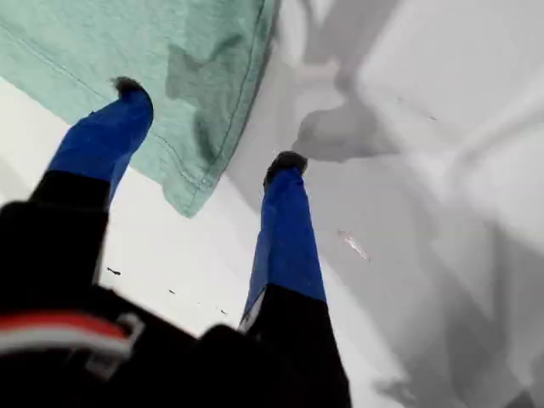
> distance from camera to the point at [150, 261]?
about 28.5 cm
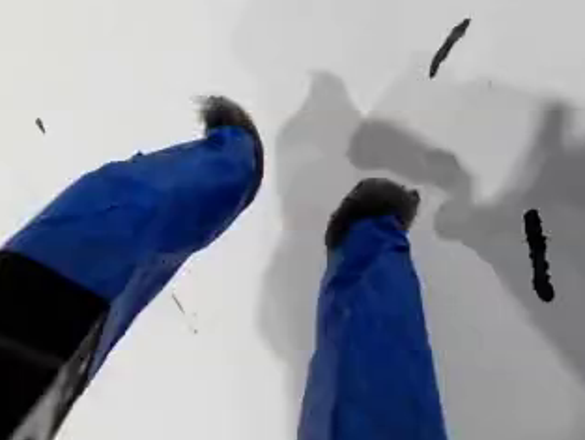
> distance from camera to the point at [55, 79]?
about 24.1 cm
